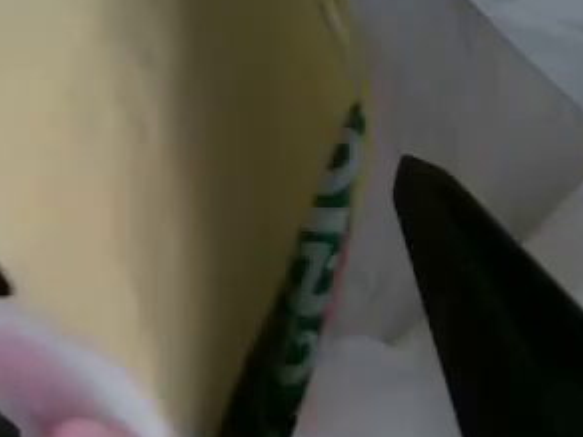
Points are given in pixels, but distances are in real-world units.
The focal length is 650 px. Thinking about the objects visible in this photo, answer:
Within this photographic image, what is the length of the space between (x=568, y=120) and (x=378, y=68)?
0.06 m

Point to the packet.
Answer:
(112, 116)

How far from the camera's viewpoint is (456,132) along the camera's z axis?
205 mm

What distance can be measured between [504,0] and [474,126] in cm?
3.9

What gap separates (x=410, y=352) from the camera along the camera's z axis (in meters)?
0.21

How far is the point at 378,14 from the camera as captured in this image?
0.20 m

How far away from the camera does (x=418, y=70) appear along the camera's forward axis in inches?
8.04

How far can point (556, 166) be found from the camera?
214 millimetres

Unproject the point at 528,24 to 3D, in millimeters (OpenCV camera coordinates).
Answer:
(70, -58, 208)

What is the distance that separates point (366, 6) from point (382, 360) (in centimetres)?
10.8

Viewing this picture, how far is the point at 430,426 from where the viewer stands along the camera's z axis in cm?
20.6

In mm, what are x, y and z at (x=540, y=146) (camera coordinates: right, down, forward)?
(74, -22, 211)

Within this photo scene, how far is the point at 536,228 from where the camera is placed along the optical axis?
21.8 cm

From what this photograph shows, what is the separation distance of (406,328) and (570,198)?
67mm

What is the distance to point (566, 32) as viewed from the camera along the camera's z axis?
0.681 feet
